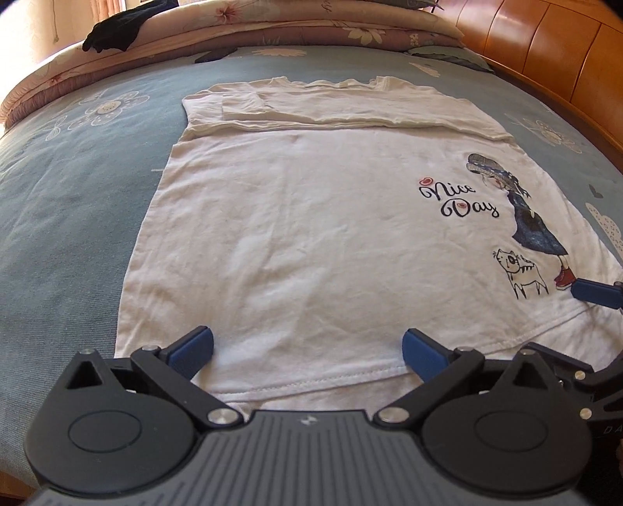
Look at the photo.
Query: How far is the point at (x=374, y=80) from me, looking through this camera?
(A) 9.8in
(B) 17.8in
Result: B
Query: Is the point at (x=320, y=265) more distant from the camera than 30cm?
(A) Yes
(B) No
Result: B
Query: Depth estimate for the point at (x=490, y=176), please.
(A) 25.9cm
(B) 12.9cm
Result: A
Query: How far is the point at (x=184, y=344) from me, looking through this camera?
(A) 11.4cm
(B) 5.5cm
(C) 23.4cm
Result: A
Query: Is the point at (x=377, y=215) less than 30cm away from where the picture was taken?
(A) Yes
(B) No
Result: A
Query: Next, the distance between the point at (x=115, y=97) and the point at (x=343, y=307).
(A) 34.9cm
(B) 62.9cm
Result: B
